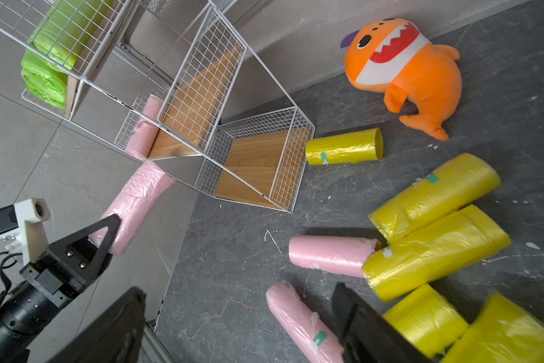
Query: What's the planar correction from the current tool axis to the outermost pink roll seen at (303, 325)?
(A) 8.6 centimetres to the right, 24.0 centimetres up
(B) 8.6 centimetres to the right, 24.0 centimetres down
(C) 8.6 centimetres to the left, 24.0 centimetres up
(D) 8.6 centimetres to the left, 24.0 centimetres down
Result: B
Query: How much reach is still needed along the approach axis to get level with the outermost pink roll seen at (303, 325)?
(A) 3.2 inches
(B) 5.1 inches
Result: B
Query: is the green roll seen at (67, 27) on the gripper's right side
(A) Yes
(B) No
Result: B
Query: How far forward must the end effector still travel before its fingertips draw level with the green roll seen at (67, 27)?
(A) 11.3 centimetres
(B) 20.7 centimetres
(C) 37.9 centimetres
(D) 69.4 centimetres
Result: B
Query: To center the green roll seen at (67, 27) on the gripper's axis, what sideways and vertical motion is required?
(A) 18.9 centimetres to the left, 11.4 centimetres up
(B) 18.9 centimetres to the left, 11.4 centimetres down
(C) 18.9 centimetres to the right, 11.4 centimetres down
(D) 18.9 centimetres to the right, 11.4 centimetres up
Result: A
